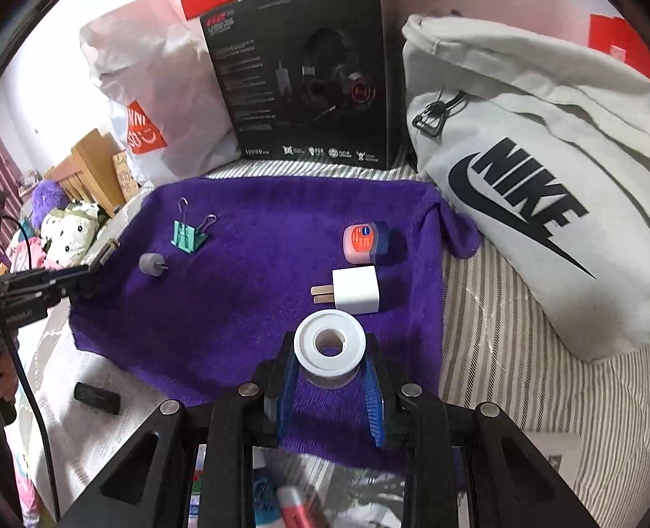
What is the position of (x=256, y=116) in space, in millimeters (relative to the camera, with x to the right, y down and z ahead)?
(-87, -187, 285)

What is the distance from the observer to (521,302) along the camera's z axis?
0.165 metres

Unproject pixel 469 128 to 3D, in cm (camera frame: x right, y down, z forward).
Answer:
(11.7, -11.3, 16.9)

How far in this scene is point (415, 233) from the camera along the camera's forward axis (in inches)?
7.63

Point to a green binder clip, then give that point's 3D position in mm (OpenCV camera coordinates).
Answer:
(187, 236), at (-139, -29, 238)

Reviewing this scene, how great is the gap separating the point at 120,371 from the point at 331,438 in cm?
20.4

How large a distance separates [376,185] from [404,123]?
0.115 meters

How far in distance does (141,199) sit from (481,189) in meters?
0.479

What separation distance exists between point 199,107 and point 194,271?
22.0cm

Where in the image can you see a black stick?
[97,398]

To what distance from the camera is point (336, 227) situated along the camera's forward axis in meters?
0.230

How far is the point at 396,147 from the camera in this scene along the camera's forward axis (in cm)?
27.9

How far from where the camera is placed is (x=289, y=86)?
0.782 ft

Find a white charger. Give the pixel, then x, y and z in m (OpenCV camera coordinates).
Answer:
(353, 291), at (0.017, 0.017, 0.160)

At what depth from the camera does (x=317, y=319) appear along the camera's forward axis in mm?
103

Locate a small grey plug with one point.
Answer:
(151,265)

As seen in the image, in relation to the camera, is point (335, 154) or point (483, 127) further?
point (335, 154)

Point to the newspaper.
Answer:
(83,435)

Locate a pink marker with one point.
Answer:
(299, 512)

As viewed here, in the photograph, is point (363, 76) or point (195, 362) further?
point (363, 76)

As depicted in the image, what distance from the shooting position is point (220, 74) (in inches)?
9.52

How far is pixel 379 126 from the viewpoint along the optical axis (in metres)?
0.247

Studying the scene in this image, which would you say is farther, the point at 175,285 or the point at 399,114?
the point at 399,114
